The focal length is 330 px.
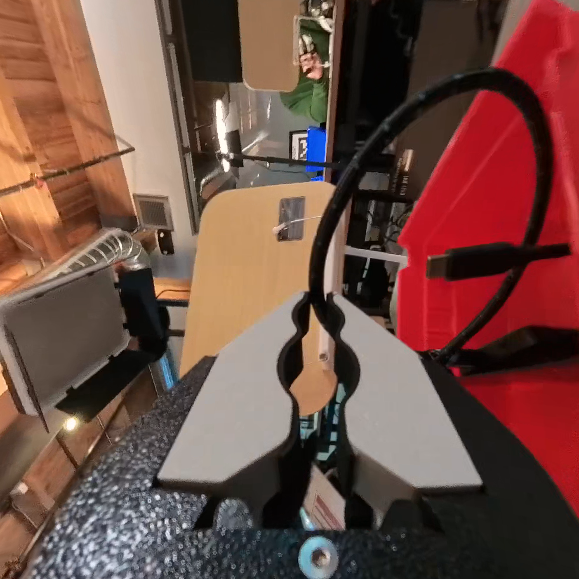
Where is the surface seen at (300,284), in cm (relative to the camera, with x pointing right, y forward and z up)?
(1.9, 47.5, 0.4)

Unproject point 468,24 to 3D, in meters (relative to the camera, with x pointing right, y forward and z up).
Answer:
(0.241, 0.468, 0.348)

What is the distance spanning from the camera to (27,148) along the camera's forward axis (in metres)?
2.77

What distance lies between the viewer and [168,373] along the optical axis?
436.7 cm

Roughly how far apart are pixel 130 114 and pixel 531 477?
441.9cm

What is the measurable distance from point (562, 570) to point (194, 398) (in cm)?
7.7

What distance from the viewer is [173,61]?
3598 millimetres

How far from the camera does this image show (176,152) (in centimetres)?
391.4

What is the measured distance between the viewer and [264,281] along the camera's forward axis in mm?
495

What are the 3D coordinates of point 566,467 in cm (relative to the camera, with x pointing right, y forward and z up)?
(19.6, 20.5, -12.5)

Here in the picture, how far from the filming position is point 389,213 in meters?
3.79

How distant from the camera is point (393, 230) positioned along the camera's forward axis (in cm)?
319.6

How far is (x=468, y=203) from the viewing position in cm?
25.6

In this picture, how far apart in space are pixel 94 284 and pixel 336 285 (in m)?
0.52

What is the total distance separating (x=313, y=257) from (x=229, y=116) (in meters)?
1.73

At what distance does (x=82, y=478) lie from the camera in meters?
3.63

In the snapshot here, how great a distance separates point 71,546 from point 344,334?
0.08 meters
